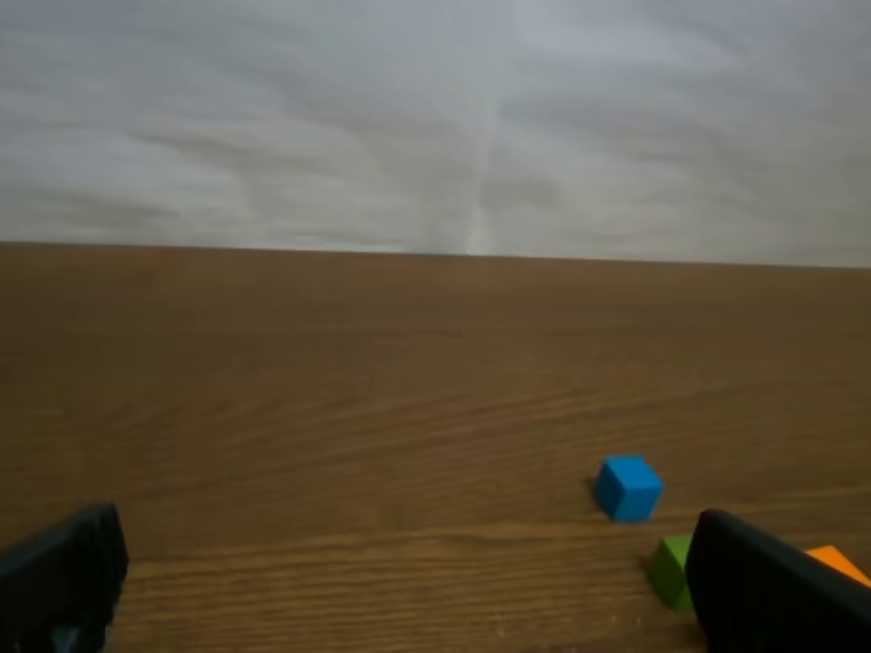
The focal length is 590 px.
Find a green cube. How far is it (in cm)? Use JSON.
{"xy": [668, 563], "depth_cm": 30.7}
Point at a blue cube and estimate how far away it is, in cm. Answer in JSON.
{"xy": [626, 488], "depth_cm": 34.3}
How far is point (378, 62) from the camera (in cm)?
55.9
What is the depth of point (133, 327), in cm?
46.7
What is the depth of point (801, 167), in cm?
72.1
